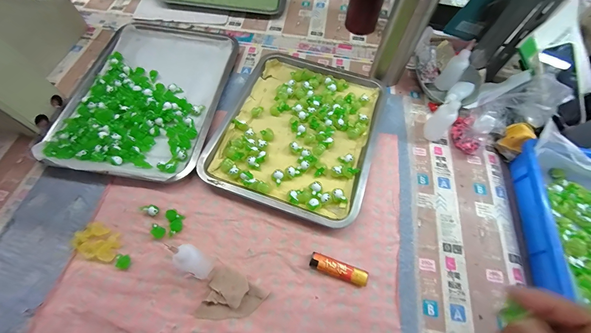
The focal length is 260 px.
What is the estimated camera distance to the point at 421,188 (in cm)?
42.4

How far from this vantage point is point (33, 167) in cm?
42.3

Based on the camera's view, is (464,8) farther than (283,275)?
Yes

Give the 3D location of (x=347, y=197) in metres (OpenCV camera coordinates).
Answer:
(0.082, 0.049, 0.407)

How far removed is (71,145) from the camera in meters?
0.43

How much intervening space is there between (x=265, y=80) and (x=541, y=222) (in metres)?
0.51

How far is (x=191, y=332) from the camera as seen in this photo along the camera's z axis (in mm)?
322

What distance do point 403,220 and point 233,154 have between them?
0.951ft

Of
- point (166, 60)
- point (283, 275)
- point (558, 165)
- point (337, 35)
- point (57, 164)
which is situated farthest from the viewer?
point (337, 35)

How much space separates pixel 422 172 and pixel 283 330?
1.057ft

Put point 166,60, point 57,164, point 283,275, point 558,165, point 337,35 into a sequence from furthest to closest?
point 337,35, point 166,60, point 558,165, point 57,164, point 283,275

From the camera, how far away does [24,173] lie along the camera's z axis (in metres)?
0.42

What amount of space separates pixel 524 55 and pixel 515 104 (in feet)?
0.31

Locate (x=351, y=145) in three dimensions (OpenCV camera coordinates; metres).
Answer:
(0.098, -0.037, 0.458)

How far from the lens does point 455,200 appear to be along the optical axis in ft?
1.37

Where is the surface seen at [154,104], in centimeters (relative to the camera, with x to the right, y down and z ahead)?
(-25.0, -10.9, 45.9)

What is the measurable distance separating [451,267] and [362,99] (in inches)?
12.24

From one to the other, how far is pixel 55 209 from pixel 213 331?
11.89 inches

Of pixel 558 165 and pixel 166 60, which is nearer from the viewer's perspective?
pixel 558 165

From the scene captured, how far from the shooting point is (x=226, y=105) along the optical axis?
49.9cm

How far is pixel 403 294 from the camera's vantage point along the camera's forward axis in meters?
0.35

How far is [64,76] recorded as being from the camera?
1.733 feet

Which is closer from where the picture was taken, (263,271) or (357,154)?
(263,271)
